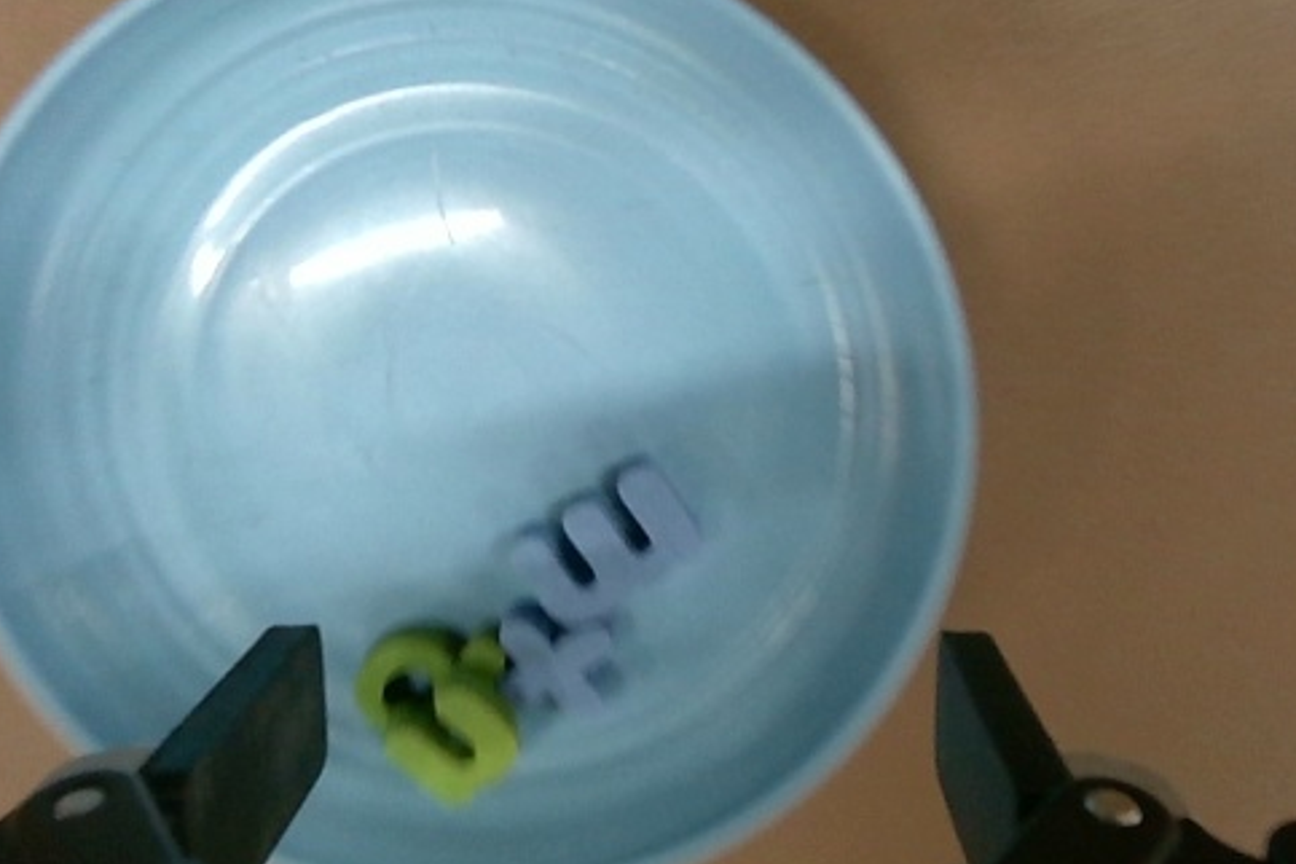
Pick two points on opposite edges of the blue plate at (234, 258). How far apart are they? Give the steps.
True span ~ 19.7 cm
Edge pixels: (22, 107), (887, 700)
Span in pixels = sqrt((887 - 22)**2 + (700 - 107)**2) = 1049 px
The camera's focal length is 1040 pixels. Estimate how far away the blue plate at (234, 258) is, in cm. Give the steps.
Distance from the camera = focal length * true span / span in pixels = 1040 * 19.7 / 1049 = 19.5 cm
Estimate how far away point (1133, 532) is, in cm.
23.1
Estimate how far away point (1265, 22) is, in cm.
21.0
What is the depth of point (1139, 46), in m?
0.211
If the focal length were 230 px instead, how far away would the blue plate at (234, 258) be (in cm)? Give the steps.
Distance from the camera = focal length * true span / span in pixels = 230 * 19.7 / 1049 = 4.3 cm
